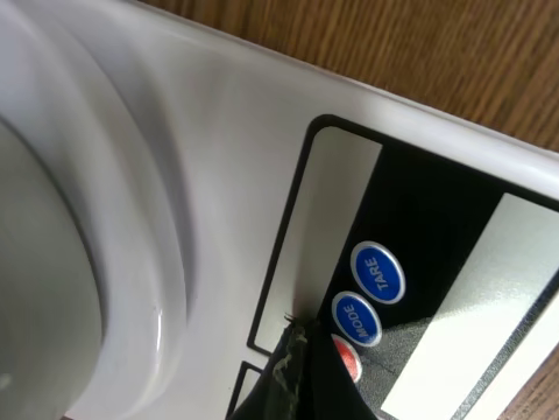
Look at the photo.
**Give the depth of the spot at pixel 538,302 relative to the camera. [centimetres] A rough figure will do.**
Around 7 centimetres.

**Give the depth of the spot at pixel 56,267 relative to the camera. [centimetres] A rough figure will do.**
Around 9 centimetres.

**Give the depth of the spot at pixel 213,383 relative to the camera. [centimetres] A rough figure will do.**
Around 12 centimetres.

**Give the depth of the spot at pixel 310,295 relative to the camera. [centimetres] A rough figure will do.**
Around 9 centimetres.

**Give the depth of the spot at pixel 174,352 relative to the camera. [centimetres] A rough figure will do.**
Around 11 centimetres.

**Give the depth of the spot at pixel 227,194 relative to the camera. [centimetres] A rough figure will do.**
Around 9 centimetres.

